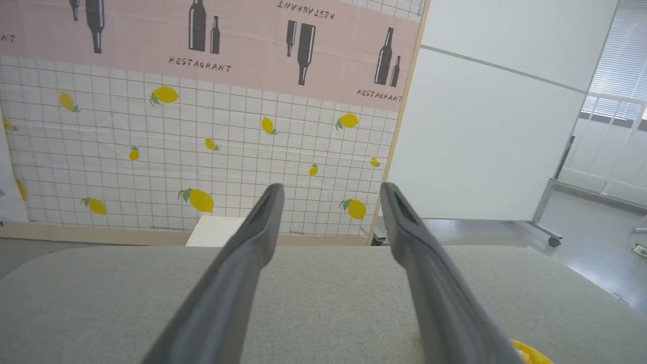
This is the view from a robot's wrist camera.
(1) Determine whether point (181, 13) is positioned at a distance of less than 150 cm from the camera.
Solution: yep
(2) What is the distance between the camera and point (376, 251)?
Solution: The photo places point (376, 251) at a depth of 49.0 cm.
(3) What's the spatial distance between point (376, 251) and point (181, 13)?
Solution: The estimated distance from point (181, 13) to point (376, 251) is 81.4 cm.
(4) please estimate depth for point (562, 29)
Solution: Looking through the camera, point (562, 29) is about 112.7 cm away.
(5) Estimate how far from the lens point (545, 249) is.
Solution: The camera sees point (545, 249) at a depth of 132.0 cm.
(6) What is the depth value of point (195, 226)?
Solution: From the lens, point (195, 226) is about 85.6 cm away.
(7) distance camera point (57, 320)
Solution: From where the picture was taken, point (57, 320) is about 26.2 cm away.
